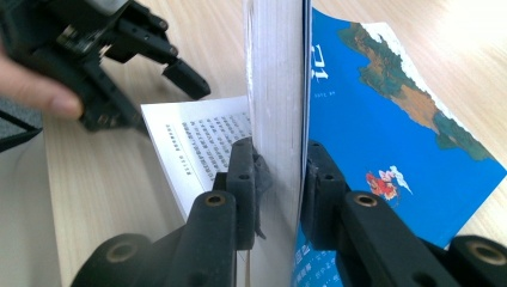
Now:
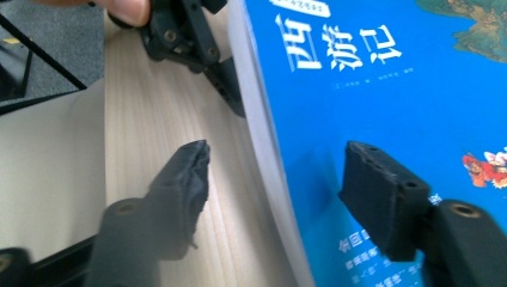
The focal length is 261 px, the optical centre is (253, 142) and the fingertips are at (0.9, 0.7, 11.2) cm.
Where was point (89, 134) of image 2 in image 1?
[38, 189]
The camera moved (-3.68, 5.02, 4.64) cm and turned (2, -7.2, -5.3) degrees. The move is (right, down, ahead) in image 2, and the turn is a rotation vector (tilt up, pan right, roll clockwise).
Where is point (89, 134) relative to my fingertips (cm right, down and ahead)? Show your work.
Match in image 1: (38, 189)
Lens distortion: small
With the camera's turn undone = (38, 189) rotated by (-2, 7.2, 5.3) degrees = (84, 177)
Parallax in y = 177 - 134 = 43 px
Pixels from centre = 177 - 142 = 35 px
Depth = (focal length * move down - pixels from centre * move ahead) / parallax = (261 * 5.02 - 35 * 4.64) / 43 = (1310.22 - 162.4) / 43 = 1147.82 / 43 = 26.7 cm
Right of the camera: about -17.0 cm
Down from the camera: about -0.9 cm
Offset = (right, down, depth) - fingertips = (-17.0, -0.9, 26.7) - (0.9, 0.7, 11.2) = (-17.9, -1.6, 15.5) cm
Between the fingers? no
